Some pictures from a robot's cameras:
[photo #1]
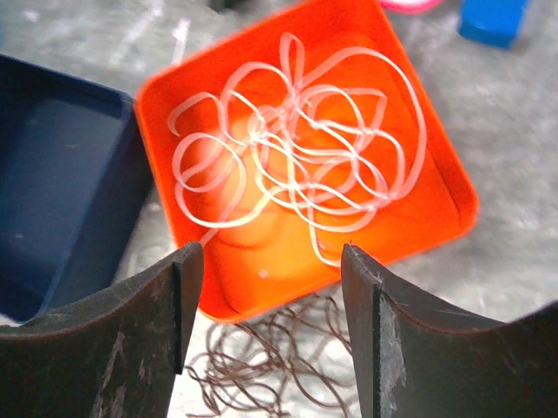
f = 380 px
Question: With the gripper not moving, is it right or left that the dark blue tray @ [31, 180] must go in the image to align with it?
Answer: right

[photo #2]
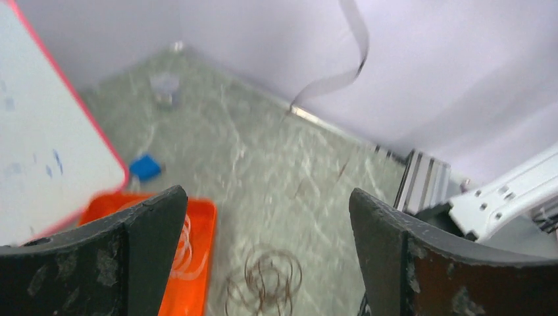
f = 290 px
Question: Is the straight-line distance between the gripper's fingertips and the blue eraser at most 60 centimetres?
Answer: yes

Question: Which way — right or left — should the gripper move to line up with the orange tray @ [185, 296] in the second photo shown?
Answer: left

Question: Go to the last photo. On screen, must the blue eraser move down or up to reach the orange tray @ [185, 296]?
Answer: down

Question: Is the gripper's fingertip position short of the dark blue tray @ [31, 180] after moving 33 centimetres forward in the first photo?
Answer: no

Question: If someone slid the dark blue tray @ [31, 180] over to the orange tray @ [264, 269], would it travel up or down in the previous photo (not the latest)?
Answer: down

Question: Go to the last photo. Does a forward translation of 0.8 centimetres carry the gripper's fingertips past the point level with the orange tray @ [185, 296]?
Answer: no

